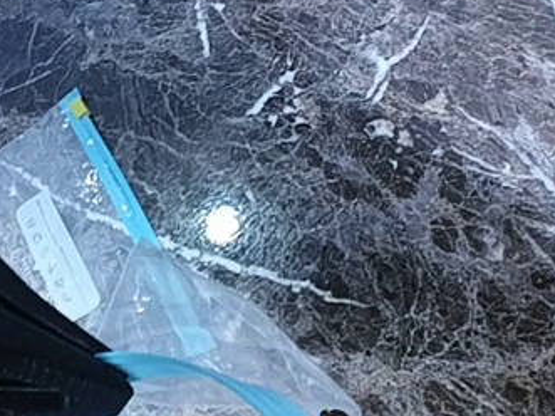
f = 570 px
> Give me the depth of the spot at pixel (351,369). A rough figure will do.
278 mm.
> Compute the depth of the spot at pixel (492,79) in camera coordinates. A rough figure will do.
314 mm.
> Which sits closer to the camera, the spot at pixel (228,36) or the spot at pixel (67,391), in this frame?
The spot at pixel (67,391).
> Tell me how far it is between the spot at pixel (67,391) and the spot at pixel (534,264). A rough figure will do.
235 mm.
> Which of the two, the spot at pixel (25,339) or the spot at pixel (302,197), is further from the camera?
The spot at pixel (302,197).
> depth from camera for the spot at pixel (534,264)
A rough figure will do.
276 mm.
